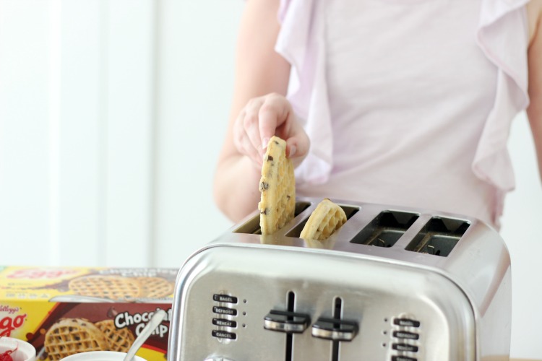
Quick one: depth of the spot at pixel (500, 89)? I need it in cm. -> Roughly 157.1 centimetres.
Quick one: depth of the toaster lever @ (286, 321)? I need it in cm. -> Roughly 100.1 centimetres.
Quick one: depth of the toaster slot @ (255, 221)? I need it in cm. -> Roughly 115.5 centimetres.
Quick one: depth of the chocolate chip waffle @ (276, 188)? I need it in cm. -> Roughly 106.7 centimetres.
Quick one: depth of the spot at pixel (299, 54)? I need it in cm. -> Roughly 160.7 centimetres.
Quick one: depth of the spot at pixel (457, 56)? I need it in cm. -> Roughly 159.2 centimetres.
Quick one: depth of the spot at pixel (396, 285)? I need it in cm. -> Roughly 98.8 centimetres.
